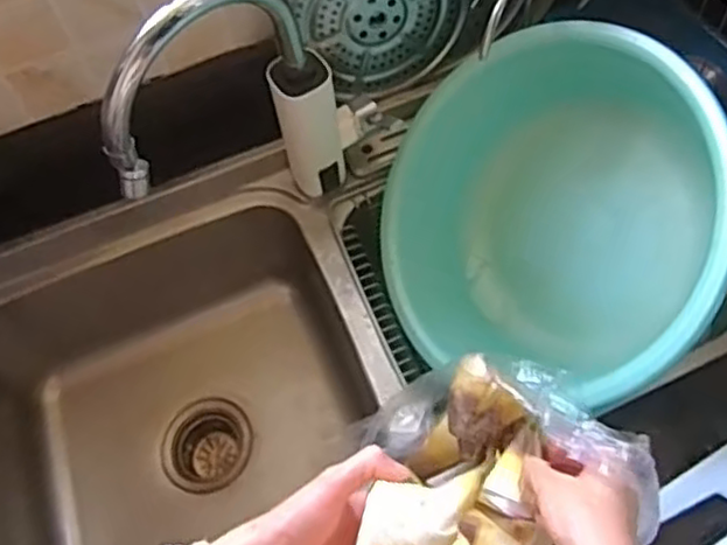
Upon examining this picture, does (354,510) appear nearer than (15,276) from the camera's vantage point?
Yes

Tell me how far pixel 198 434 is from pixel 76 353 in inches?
7.75

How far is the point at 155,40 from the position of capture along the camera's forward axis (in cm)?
54.3

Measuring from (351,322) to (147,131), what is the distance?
31.1cm

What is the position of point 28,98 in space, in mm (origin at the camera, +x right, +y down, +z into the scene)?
(-344, -181, 758)

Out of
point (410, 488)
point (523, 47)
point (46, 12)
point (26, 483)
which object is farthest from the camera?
point (26, 483)

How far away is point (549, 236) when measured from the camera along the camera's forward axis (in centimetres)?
84.8

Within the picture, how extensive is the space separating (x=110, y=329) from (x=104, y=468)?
18.3 centimetres

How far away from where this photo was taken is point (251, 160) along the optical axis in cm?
86.9

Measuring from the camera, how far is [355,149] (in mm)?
888

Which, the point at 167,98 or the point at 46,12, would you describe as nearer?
the point at 46,12

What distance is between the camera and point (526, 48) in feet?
2.62

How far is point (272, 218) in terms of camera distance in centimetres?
106.9

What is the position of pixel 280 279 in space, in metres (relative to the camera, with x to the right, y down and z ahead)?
(-0.116, 0.002, 1.071)

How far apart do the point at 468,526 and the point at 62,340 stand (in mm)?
630

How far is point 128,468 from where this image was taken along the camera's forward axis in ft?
3.20

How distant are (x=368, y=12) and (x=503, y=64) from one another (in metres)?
0.16

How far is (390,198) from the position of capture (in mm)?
867

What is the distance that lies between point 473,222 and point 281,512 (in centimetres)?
45.0

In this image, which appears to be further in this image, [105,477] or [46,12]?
[105,477]

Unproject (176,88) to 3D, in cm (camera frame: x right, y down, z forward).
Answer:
(-21.0, -20.8, 82.2)

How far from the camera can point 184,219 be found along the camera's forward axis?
89.5cm

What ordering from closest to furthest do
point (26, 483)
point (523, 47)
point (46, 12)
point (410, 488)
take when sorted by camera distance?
point (410, 488) → point (46, 12) → point (523, 47) → point (26, 483)
